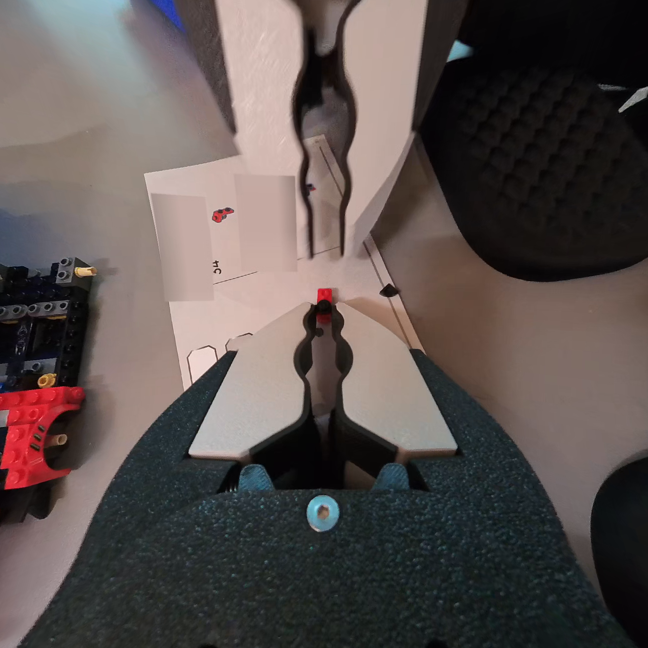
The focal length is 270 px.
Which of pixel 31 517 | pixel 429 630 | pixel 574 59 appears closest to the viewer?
pixel 429 630

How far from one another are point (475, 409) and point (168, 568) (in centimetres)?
7.4

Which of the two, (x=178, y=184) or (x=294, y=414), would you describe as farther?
(x=178, y=184)

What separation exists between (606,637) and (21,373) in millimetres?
206

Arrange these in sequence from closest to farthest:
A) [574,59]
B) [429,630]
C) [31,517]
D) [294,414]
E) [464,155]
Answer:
[429,630] < [294,414] < [31,517] < [464,155] < [574,59]

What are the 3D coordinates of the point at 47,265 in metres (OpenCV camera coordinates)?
(-0.169, -0.036, 0.167)

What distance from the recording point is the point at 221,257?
168 mm

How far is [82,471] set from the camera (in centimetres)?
13.1

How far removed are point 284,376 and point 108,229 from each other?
173 mm

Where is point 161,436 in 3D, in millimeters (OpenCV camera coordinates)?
(-41, 28, 68)

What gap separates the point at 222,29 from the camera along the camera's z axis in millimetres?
88

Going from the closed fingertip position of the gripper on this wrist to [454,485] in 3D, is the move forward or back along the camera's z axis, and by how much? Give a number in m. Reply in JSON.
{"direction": "back", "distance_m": 0.087}

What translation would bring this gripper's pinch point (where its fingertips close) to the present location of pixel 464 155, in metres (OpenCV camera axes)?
(0.089, -0.098, 0.028)

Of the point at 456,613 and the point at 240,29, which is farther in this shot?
the point at 240,29

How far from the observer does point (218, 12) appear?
0.086 m

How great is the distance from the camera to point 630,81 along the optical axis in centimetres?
20.2

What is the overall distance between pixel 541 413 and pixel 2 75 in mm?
456

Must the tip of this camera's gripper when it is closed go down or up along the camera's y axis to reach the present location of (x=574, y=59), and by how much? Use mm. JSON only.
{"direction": "up", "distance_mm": 179}

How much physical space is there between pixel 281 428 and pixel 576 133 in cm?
25.2

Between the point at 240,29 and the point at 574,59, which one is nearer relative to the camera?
the point at 240,29

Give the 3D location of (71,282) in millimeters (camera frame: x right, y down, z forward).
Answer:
(-138, -23, 149)

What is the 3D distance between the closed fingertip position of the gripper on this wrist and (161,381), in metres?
0.095

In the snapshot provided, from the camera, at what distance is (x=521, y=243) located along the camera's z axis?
0.154 metres

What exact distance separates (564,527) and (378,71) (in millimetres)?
204

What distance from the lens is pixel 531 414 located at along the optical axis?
0.139 metres

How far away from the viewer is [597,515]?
12.3cm

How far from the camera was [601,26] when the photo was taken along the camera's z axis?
0.578ft
